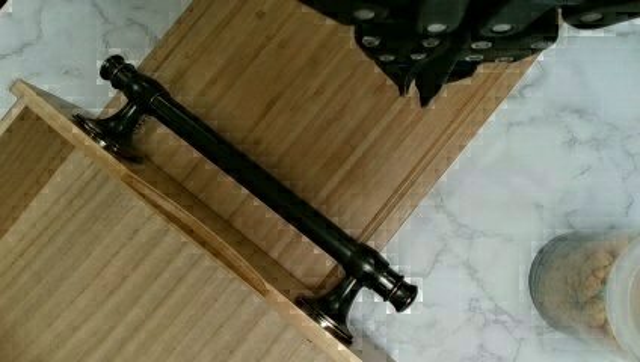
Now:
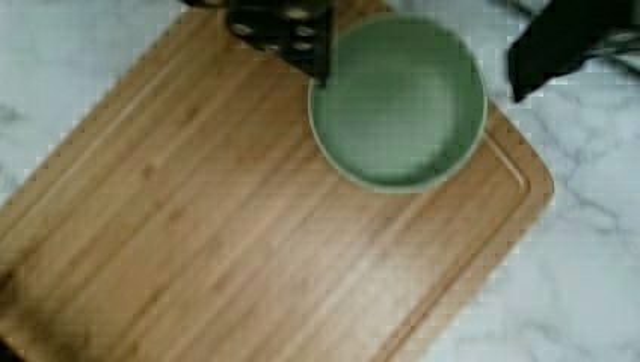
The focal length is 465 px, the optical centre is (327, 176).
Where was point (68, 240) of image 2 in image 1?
[205, 67]
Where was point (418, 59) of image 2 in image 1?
out of view
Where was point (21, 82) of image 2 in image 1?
out of view
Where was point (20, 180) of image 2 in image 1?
[162, 34]
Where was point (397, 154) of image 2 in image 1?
out of view
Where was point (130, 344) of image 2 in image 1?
[256, 138]
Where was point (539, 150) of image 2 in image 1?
out of view
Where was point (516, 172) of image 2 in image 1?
out of view
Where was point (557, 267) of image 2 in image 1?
[584, 64]
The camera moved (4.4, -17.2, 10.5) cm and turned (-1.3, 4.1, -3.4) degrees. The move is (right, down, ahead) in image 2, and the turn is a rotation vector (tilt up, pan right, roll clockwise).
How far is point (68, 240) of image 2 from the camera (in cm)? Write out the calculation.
In image 1: (205, 67)
Lens distortion: small
Without the rotation = (205, 67) rotated by (1.3, -4.1, 3.4) degrees = (175, 45)
Disparity in y = 45 − 240 = -195 px
Pixels from centre = 45 − 176 = -131 px
Depth = (focal length × move down − pixels from centre × move ahead) ÷ disparity = (465 × (-17.2) − (-131) × 10.5) ÷ (-195) = (-7998 − (-1375.5)) ÷ (-195) = -6622.5 ÷ (-195) = 34.0 cm
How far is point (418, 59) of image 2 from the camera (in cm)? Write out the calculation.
In image 1: out of view, so can't triangulate
Depth by eye ≈ 33.5 cm
